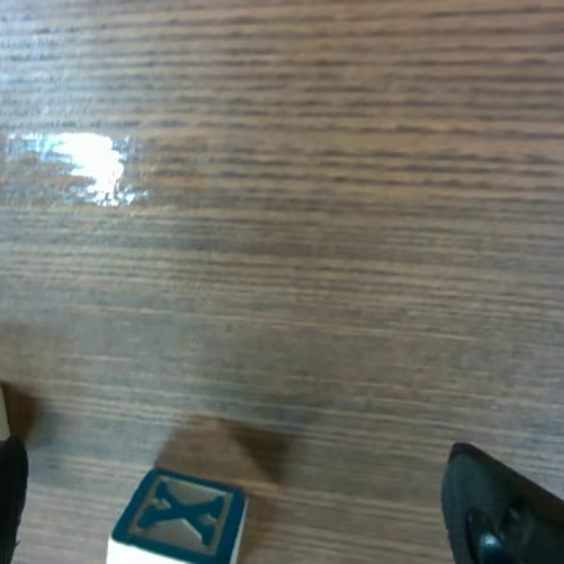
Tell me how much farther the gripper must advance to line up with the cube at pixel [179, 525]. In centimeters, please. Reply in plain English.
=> Looking down the gripper's axis, the fingertips are behind the cube at pixel [179, 525] by 1.8 cm.
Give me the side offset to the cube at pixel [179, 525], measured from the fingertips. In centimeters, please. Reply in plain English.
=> Laterally, the cube at pixel [179, 525] lies away from the gripper tips by 1.4 cm to the left.
